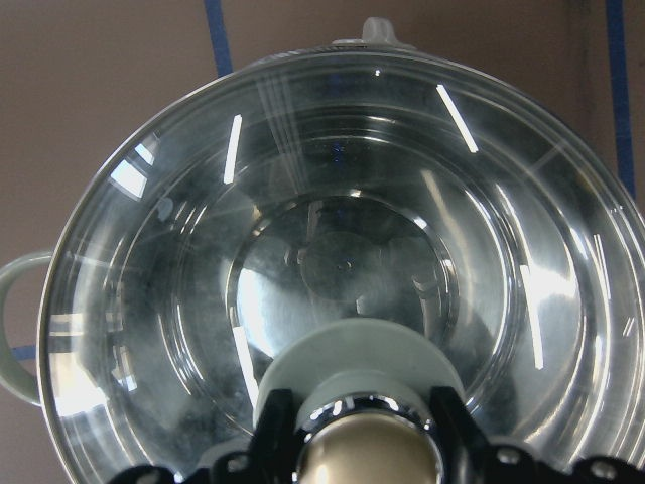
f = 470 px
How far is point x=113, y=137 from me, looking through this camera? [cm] 30
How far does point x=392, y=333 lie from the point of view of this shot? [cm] 15
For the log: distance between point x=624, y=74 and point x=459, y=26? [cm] 11
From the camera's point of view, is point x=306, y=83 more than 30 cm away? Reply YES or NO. NO
